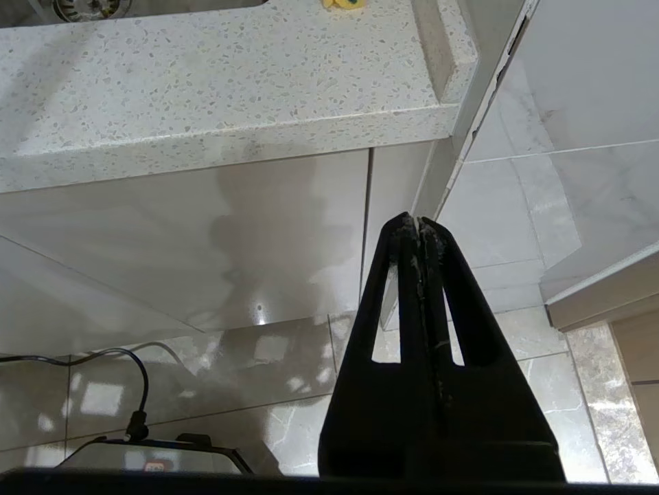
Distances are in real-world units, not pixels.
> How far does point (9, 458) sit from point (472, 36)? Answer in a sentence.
Point (9, 458) lies at a distance from point (472, 36) of about 114.5 centimetres.
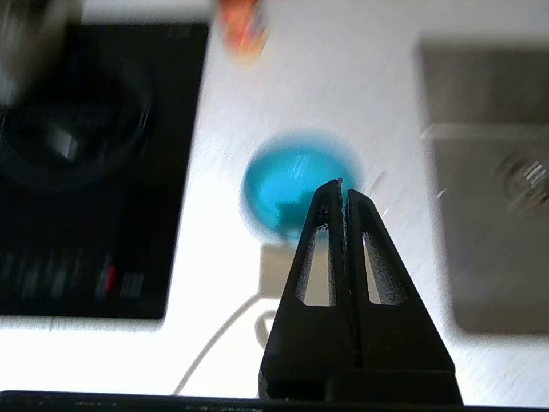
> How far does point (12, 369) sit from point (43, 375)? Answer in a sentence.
Point (12, 369) lies at a distance from point (43, 375) of about 3.1 centimetres.
